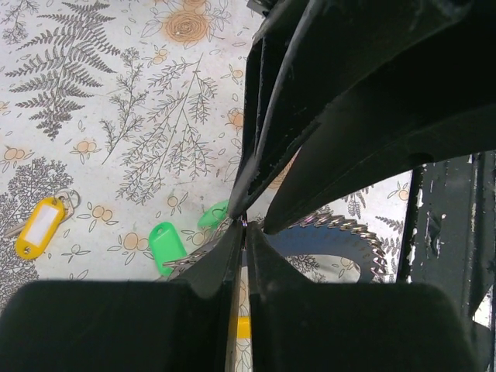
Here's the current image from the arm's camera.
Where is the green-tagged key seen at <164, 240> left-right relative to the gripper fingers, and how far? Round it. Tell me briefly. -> Roughly 6 centimetres left for the green-tagged key seen at <164, 240>.
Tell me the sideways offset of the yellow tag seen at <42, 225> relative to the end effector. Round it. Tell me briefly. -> 15 centimetres left or so.
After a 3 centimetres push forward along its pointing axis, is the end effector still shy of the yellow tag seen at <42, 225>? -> Yes.
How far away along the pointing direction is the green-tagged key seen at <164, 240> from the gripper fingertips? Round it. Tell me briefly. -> Around 3 centimetres to go.
